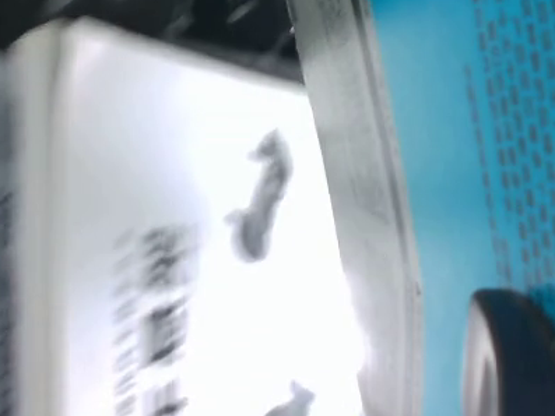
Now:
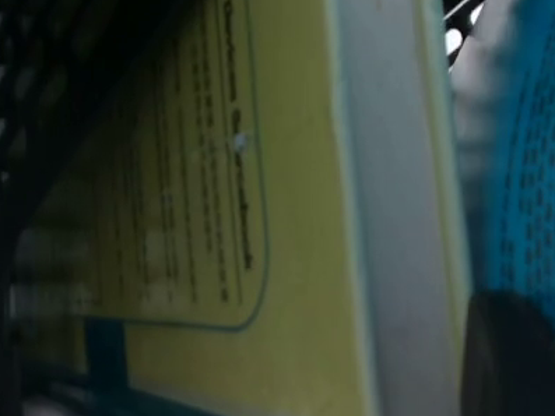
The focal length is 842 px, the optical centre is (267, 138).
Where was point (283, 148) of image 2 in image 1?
out of view
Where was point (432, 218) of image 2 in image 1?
out of view
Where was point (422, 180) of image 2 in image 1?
out of view
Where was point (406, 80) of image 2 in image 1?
out of view
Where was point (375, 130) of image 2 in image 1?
out of view
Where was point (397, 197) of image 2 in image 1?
out of view
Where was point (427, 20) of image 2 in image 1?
out of view
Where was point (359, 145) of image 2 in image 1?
out of view
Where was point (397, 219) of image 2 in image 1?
out of view
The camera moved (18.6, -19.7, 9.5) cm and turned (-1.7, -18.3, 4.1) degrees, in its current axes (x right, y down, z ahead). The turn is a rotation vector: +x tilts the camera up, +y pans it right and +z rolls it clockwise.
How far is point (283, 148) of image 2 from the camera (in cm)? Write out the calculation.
In image 1: out of view, so can't triangulate
Estimated depth: about 14.2 cm
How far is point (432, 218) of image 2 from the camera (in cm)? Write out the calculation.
In image 1: out of view, so can't triangulate
Estimated depth: about 13.0 cm
